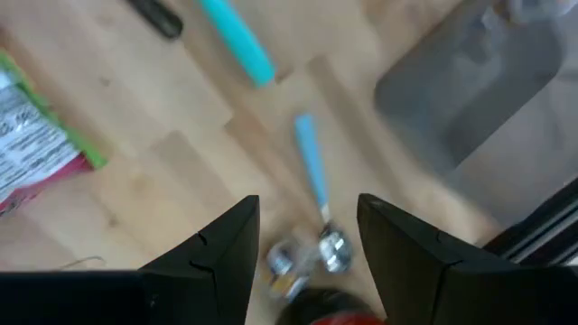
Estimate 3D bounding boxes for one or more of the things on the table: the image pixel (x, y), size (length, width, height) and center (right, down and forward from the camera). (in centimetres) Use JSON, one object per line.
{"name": "blue handled spoon", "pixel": [336, 252], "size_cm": [15.9, 3.0, 1.6], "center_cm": [3.2, 3.3, 27.1]}

